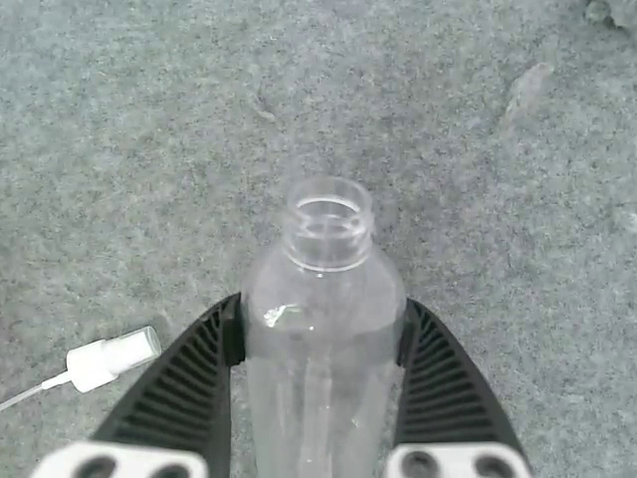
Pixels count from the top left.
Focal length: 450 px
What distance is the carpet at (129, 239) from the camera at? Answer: approx. 26.6cm
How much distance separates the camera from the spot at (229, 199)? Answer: approx. 27.4cm
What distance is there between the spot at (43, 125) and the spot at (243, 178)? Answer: approx. 13.2cm
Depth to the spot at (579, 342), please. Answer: approx. 25.8cm
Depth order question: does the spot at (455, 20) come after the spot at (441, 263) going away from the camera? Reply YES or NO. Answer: YES
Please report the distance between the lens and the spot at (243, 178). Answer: approx. 27.7cm
